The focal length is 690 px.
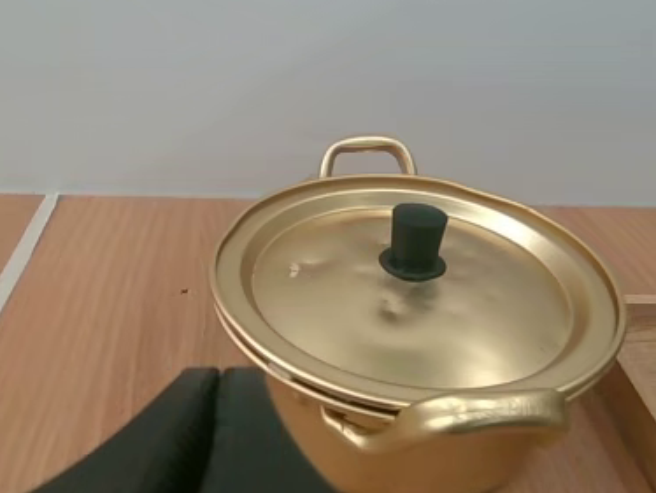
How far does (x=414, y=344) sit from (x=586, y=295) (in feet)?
0.275

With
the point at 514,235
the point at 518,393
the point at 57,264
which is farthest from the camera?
the point at 57,264

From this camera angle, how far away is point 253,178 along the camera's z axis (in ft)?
1.592

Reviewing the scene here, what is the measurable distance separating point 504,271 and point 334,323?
0.084 meters

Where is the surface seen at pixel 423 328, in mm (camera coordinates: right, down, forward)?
(35, 30, 256)

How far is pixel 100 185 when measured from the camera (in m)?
0.481

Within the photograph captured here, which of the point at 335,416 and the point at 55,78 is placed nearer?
the point at 335,416

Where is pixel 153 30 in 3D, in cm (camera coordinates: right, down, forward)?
(-11.1, -13.8, 42.6)

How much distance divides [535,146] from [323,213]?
217 mm

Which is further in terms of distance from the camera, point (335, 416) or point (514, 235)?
point (514, 235)

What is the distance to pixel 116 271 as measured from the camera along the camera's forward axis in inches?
15.95

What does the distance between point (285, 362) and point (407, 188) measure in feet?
0.490

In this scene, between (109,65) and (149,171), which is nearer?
(109,65)

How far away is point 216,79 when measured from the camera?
44.6 cm

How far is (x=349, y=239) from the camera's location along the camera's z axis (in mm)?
310

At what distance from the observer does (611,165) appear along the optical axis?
499 mm

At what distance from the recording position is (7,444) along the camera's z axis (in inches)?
11.29

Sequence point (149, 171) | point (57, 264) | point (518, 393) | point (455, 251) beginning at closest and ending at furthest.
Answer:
point (518, 393)
point (455, 251)
point (57, 264)
point (149, 171)

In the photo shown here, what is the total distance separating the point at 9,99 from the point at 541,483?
39.2 cm

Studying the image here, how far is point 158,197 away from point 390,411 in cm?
31.4

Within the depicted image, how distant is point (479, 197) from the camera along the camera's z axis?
1.146 feet

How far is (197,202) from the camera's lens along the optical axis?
485 millimetres

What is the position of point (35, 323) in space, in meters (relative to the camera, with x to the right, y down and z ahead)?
(-0.156, 0.041, 0.357)
